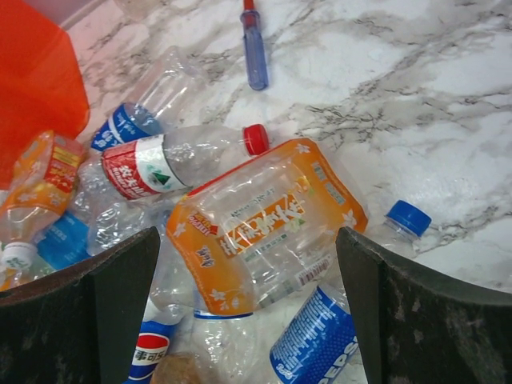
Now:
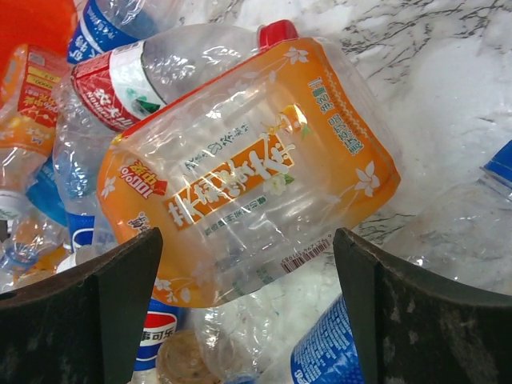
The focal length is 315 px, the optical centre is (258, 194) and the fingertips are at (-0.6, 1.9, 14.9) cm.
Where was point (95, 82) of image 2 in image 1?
[122, 160]
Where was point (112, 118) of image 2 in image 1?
[128, 187]
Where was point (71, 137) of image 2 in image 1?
[85, 201]
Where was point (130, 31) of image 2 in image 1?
[146, 129]
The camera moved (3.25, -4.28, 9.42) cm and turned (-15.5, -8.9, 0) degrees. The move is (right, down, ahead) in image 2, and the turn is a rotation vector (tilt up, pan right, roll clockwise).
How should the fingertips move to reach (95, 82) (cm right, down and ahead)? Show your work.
In image 1: (122, 160)
Lens distortion: small
With the camera's turn undone = (122, 160) rotated by (15.5, 8.9, 0) degrees = (170, 73)
Disparity in x = 170 - 95 = 75 px
Pixels from centre = 170 - 258 = -88 px
Depth = (focal length · move right - pixels from centre · move ahead) / disparity = (315 · 3.25 - (-88) · 9.42) / 75 = (1023.75 - (-828.96)) / 75 = 1852.71 / 75 = 24.7 cm
Right of the camera ≈ -13.0 cm
Down from the camera ≈ -8.9 cm
Offset = (right, down, depth) - fingertips = (-13.0, -8.9, 24.7) - (-0.6, 1.9, 14.9) = (-12.4, -10.8, 9.8) cm
Between the fingers? no
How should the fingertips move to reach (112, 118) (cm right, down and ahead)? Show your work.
In image 1: (128, 187)
Lens distortion: small
With the camera's turn undone = (128, 187) rotated by (15.5, 8.9, 0) degrees = (178, 102)
Disparity in x = 178 - 112 = 66 px
Pixels from centre = 178 - 258 = -80 px
Depth = (focal length · move right - pixels from centre · move ahead) / disparity = (315 · 3.25 - (-80) · 9.42) / 66 = (1023.75 - (-753.6)) / 66 = 1777.35 / 66 = 26.9 cm
Right of the camera ≈ -12.6 cm
Down from the camera ≈ -6.6 cm
Offset = (right, down, depth) - fingertips = (-12.6, -6.6, 26.9) - (-0.6, 1.9, 14.9) = (-12.0, -8.5, 12.0) cm
Between the fingers? no
